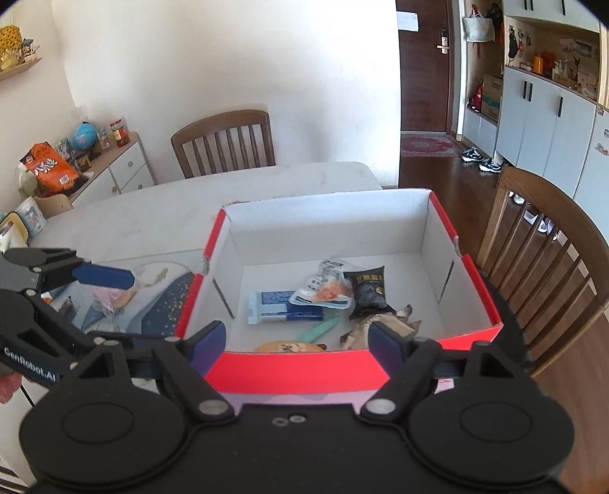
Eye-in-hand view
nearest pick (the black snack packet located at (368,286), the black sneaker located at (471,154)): the black snack packet
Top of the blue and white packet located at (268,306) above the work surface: 2.7cm
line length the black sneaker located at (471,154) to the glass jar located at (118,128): 269.7cm
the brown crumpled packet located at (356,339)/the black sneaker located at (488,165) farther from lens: the black sneaker
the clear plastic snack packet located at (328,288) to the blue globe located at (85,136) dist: 145.8cm
